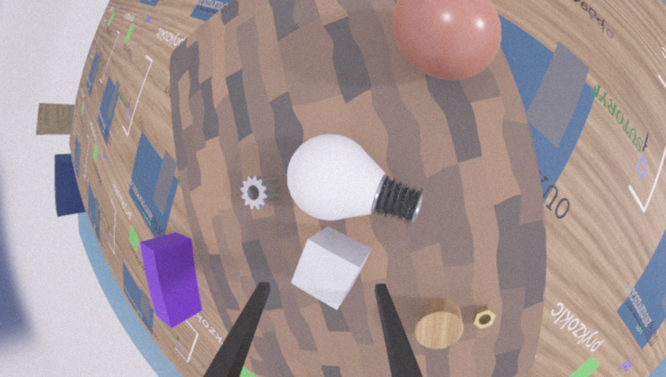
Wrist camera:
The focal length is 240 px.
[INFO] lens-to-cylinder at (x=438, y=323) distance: 5.7 in
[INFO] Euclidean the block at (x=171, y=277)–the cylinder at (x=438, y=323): 10.7 in
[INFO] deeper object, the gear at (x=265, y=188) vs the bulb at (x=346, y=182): the gear
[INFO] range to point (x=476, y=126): 5.7 in
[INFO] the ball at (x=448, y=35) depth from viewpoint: 3.6 in
